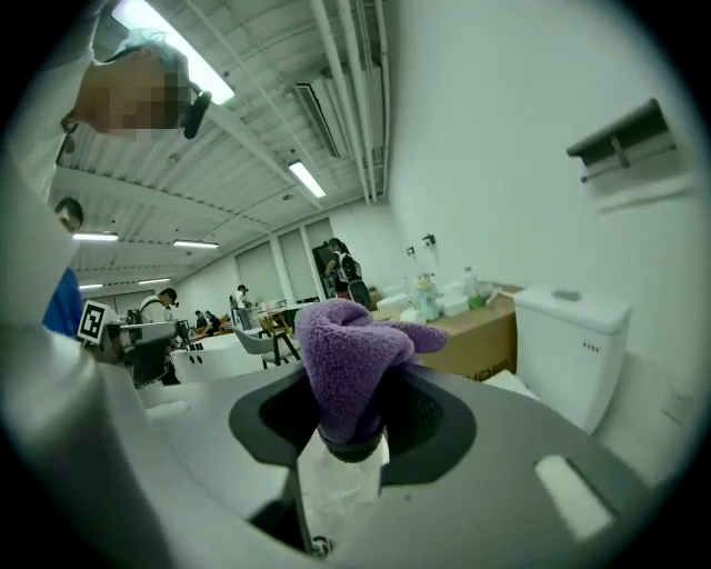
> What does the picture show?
A fisheye view from a gripper shows a purple cloth between its jaws, with a white toilet tank, a cardboard box with bottles, and several people in a large white room.
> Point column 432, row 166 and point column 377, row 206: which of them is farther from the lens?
Point column 377, row 206
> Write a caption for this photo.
A gripper holds a purple cloth in front of a toilet in a busy white room.
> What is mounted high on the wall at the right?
It's a dark holder with a thin bar beneath it, fixed to the white wall.
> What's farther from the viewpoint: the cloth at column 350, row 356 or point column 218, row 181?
Point column 218, row 181
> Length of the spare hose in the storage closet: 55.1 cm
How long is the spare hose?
The spare hose is 55.1 cm long.
